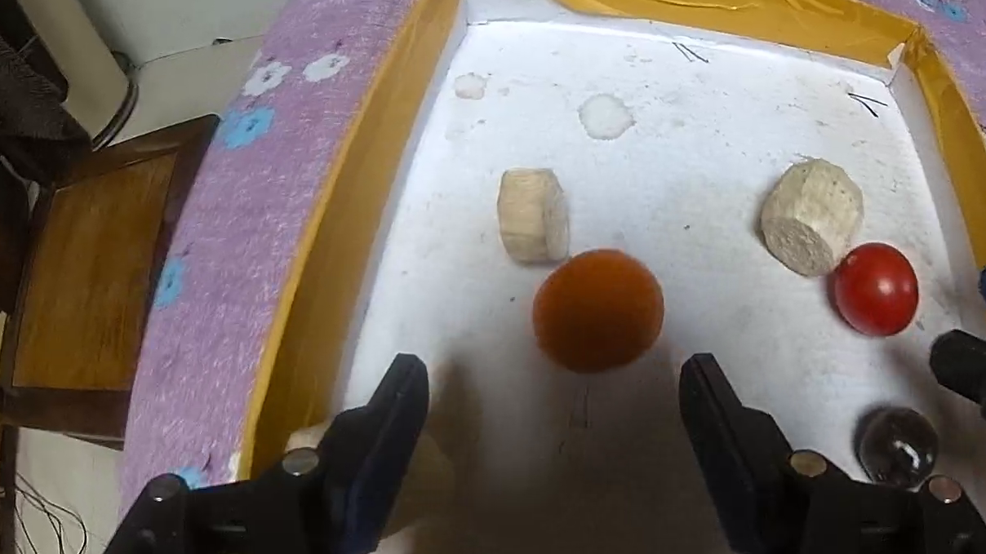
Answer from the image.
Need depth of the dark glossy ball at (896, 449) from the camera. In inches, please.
About 4.3 in
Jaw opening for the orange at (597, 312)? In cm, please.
About 3.4 cm
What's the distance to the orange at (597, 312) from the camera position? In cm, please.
About 11.9 cm
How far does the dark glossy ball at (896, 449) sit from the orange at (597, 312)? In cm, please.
About 9.8 cm
